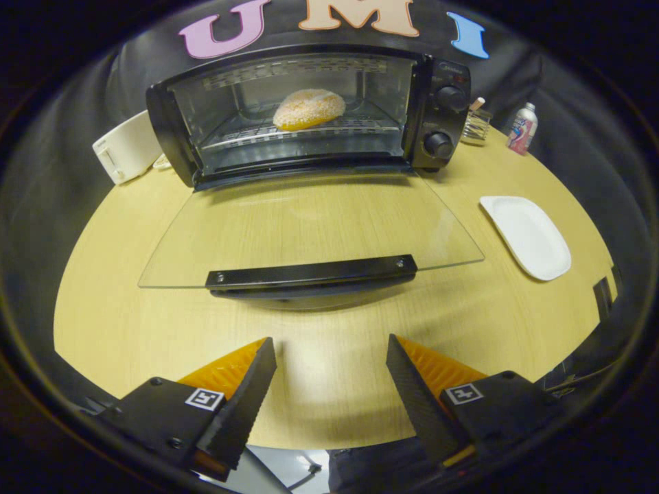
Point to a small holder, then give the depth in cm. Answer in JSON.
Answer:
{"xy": [476, 123], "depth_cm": 32.4}

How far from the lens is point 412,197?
0.793 feet

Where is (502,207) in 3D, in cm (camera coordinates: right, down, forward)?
(22.7, -6.3, 22.9)

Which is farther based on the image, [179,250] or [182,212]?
[182,212]

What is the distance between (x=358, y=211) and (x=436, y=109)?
161 mm

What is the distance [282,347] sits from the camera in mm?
145

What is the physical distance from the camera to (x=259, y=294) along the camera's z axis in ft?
0.47

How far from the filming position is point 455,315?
15.7 cm

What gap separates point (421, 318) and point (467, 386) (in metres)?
0.10

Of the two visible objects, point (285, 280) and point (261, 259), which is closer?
point (285, 280)

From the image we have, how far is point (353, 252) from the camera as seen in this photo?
19.5cm

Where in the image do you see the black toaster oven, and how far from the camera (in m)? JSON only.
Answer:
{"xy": [443, 103], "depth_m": 0.164}

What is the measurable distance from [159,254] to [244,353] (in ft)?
0.56

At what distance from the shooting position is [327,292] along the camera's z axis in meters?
0.14

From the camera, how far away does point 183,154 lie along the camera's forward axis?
207 mm

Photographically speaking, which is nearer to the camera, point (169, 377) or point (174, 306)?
point (169, 377)

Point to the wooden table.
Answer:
(114, 309)

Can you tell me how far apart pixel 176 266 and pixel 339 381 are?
0.619 feet

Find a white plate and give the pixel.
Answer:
[527, 235]

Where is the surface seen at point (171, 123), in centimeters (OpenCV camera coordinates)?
(-17.8, -16.3, 16.6)

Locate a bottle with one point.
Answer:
(522,128)

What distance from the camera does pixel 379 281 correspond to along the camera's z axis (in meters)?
0.15

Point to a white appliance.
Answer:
[124,146]
